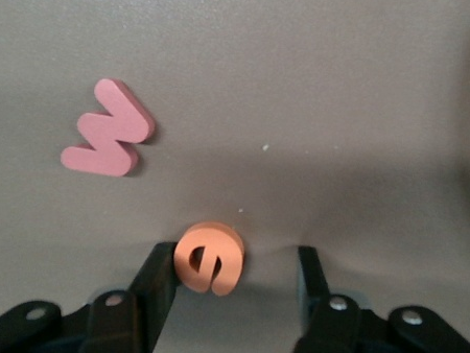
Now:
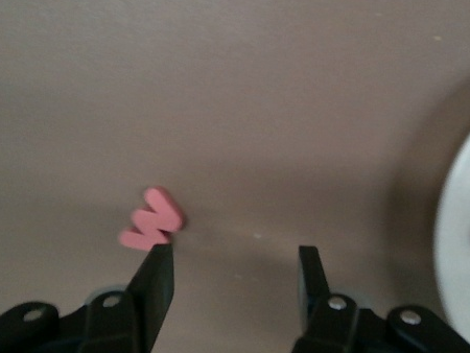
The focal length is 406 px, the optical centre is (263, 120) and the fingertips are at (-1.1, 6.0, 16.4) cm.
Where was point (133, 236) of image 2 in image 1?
[81, 153]
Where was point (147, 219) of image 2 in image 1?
[100, 126]
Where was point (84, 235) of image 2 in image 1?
[12, 157]
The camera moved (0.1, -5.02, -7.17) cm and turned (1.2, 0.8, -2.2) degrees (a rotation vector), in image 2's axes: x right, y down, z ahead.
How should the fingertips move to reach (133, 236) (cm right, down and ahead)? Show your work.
Match in image 1: (81, 153)
Lens distortion: small
Without the rotation = (81, 153) rotated by (-1.2, -0.8, 2.2) degrees = (73, 155)
Disparity in y = 155 - 236 = -81 px
Pixels from centre = 155 - 120 = 35 px
Depth = (focal length · move down - pixels from centre · move ahead) / disparity = (406 · (-5.02) - 35 · (-7.17)) / (-81) = (-2038.12 - (-250.95)) / (-81) = -1787.17 / (-81) = 22.1 cm
Right of the camera ≈ -7.2 cm
Down from the camera ≈ 6.4 cm
Offset = (right, down, depth) - fingertips = (-7.2, 6.4, 22.1) - (-1.1, 6.0, 16.4) = (-6.1, 0.4, 5.7) cm
Between the fingers? no
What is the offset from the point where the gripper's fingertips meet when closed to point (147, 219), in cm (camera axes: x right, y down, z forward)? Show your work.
Match in image 1: (100, 126)
Lens distortion: small
Without the rotation = (100, 126) rotated by (-1.2, -0.8, 2.2) degrees = (93, 128)
Disparity in y = 128 - 219 = -91 px
Pixels from centre = 128 - 120 = 8 px
Depth = (focal length · move down - pixels from centre · move ahead) / disparity = (406 · (-5.02) - 8 · (-7.17)) / (-91) = (-2038.12 - (-57.36)) / (-91) = -1980.76 / (-91) = 21.8 cm
Right of the camera = (x - centre x) · depth / focal length = (147 - 263) · 21.8 / 406 = -6.2 cm
Down from the camera = (y - centre y) · depth / focal length = (219 - 120) · 21.8 / 406 = 5.3 cm
Offset = (right, down, depth) - fingertips = (-6.2, 5.3, 21.8) - (-1.1, 6.0, 16.4) = (-5.1, -0.7, 5.4) cm
Between the fingers? no
